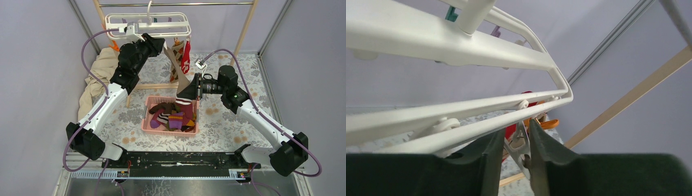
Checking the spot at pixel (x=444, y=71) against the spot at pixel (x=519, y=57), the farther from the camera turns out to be the spot at pixel (x=444, y=71).
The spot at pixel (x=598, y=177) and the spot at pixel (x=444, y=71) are 566 millimetres apart.
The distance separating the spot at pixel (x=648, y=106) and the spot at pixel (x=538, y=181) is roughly 743 millimetres.
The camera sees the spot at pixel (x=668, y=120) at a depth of 607 millimetres.
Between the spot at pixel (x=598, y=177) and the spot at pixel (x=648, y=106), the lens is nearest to the spot at pixel (x=598, y=177).
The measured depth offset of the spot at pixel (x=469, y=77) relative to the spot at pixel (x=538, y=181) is 512 millimetres.
